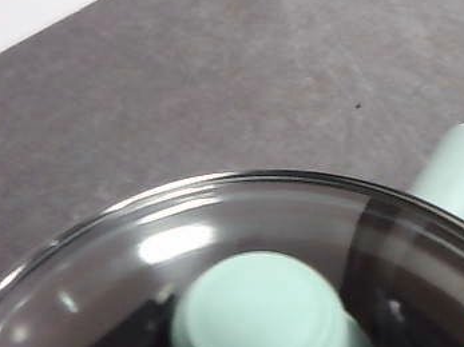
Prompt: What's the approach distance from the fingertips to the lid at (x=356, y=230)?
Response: approximately 0.060 m

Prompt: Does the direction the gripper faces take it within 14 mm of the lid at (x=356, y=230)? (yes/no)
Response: no

